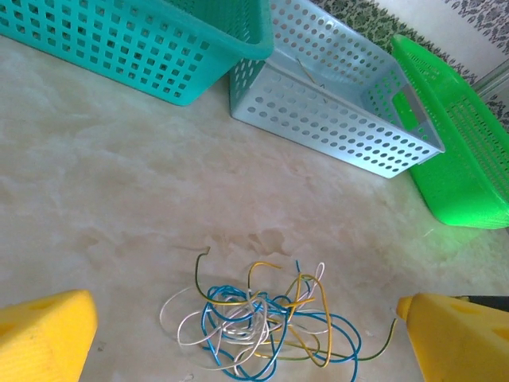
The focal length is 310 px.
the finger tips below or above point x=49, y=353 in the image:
above
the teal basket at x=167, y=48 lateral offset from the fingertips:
left 66 mm
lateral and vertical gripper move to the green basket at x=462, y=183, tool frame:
right 288 mm, then down 101 mm
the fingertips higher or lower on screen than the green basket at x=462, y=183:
lower
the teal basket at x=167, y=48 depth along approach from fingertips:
196 mm
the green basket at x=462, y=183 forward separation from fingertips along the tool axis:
319 mm
